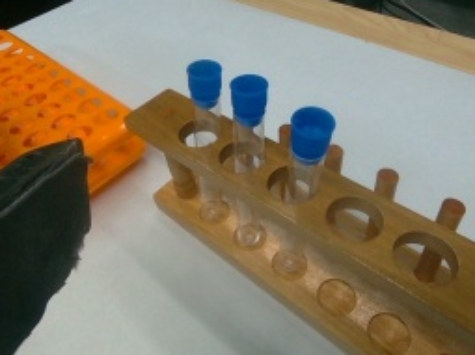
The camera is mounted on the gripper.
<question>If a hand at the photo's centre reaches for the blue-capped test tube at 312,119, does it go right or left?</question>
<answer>Right.</answer>
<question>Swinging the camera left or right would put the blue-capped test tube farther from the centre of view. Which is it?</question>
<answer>Left.</answer>
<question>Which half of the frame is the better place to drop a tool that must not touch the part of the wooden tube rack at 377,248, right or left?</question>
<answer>Left.</answer>
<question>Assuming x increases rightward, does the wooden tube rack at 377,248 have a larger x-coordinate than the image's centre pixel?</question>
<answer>Yes.</answer>
